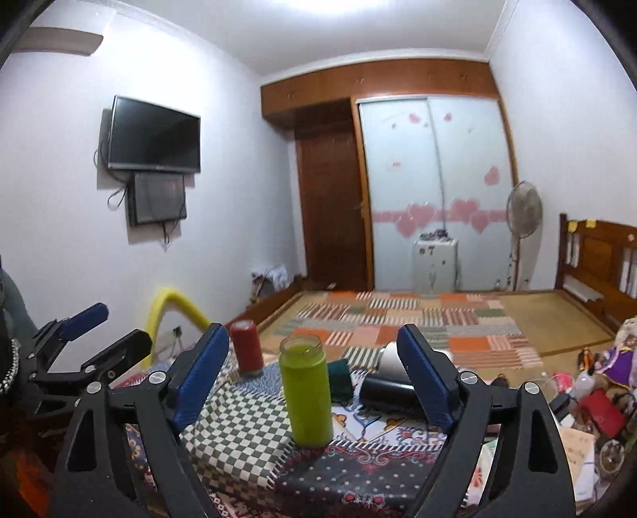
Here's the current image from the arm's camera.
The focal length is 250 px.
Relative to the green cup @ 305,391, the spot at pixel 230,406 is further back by 123 mm.
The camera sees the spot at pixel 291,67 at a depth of 2027 mm.
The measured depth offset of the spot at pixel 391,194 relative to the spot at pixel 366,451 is 1857 mm.
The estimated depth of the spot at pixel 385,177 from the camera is 2119 mm.
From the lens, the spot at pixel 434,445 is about 257 mm away.
